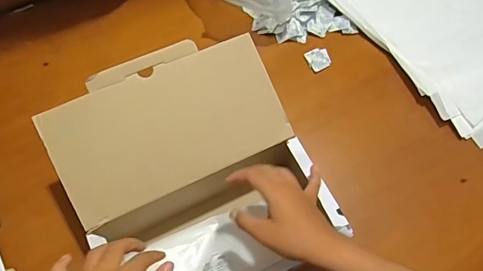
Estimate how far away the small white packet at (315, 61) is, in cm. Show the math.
Edge pixels: (308, 64), (328, 54)
Physical size ≈ 3.8 cm
Size in pixels = √((328 − 308)² + (64 − 54)²) = 22 px
Focal length ≈ 420 px
Depth = focal length × physical size ÷ size in pixels = 420 × 3.8 ÷ 22 = 72.5 cm
